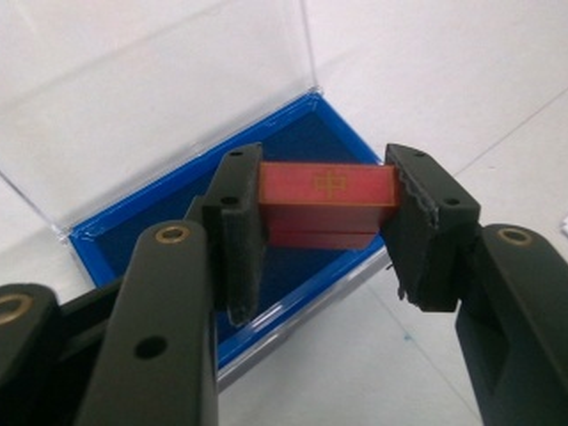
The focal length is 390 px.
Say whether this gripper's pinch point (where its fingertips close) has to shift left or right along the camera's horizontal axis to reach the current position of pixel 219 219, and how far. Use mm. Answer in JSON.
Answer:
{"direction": "left", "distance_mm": 21}

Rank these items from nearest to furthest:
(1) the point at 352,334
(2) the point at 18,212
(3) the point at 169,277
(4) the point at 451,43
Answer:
(3) the point at 169,277 < (1) the point at 352,334 < (2) the point at 18,212 < (4) the point at 451,43

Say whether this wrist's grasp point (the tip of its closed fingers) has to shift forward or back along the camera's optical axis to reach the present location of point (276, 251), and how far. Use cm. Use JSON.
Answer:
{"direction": "forward", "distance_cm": 5.5}

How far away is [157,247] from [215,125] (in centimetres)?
14.4

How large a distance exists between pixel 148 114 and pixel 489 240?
0.184 metres

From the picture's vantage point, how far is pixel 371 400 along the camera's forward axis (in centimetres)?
15.3

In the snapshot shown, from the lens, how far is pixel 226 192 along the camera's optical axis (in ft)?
0.266

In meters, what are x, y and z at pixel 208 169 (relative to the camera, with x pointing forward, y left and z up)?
(0.177, 0.034, 0.020)

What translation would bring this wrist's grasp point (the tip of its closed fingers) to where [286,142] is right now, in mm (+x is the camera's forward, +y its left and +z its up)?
(77, 7, 29)

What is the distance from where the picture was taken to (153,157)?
19.7 centimetres

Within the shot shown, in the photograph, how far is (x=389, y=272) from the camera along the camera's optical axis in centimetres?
17.4

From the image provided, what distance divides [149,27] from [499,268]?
9.33 inches

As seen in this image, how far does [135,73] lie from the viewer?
0.715 ft

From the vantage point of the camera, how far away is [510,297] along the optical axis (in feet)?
0.197

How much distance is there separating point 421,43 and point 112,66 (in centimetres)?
18.2

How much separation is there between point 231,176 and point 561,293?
0.066 meters

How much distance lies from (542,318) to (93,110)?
21.8 cm

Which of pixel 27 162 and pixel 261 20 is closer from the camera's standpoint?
pixel 27 162

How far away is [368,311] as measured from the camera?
0.167 meters

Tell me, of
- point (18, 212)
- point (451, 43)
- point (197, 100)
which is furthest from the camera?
point (451, 43)

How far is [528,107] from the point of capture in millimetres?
214

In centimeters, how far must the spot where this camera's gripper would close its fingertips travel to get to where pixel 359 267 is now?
6.5

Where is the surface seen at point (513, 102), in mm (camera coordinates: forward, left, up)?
(215, -132, 64)

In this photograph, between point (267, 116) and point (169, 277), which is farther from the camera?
point (267, 116)

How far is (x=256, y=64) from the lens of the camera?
8.76 inches

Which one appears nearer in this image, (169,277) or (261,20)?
(169,277)

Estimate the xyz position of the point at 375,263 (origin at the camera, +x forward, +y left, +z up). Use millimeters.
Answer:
(176, -42, -23)
